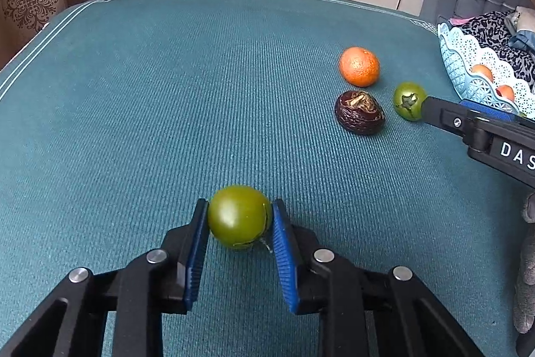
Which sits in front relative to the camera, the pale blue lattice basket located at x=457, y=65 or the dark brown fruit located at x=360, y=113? the dark brown fruit
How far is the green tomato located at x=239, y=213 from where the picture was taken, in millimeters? 105 millimeters
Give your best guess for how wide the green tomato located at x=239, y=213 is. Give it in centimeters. 2.8 centimeters
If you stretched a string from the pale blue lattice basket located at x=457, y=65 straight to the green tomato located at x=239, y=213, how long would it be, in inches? 11.3 inches
